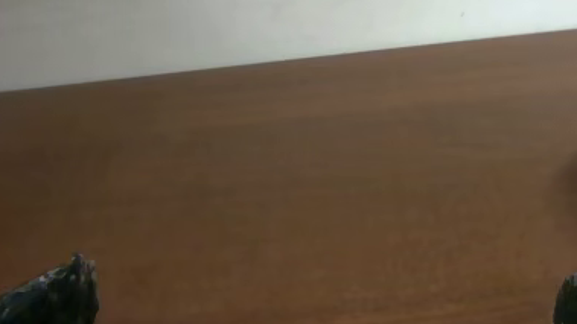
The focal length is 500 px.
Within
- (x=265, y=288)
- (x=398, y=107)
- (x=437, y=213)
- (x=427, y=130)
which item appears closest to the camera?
(x=265, y=288)

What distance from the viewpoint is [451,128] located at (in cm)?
43.6

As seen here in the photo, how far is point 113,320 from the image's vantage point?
32.8 cm

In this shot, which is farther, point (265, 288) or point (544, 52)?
point (544, 52)

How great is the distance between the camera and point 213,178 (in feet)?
1.43

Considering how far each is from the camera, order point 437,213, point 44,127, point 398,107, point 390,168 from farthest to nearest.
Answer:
point 44,127
point 398,107
point 390,168
point 437,213

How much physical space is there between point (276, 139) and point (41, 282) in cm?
38.8

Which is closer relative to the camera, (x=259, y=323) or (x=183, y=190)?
(x=259, y=323)

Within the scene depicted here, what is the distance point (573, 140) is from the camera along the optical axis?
39.1 centimetres

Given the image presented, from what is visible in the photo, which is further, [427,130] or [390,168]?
[427,130]

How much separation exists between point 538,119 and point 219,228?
0.962ft

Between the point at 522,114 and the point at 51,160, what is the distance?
0.46 m

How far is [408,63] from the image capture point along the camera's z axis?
22.06 inches

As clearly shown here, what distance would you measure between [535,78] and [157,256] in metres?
0.40

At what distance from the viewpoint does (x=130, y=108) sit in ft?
1.90

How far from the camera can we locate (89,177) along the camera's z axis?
0.47 m

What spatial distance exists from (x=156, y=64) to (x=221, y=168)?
10.20 inches

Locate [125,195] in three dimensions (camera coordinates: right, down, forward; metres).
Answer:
(-0.137, 0.027, 0.438)

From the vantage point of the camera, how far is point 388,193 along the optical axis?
37.9cm

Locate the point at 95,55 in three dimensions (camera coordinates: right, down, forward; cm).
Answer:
(-24.5, -13.7, 64.4)

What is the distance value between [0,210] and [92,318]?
406 millimetres

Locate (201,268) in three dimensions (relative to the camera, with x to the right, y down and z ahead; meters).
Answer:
(-0.058, 0.072, 0.351)

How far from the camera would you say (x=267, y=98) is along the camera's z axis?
0.55m
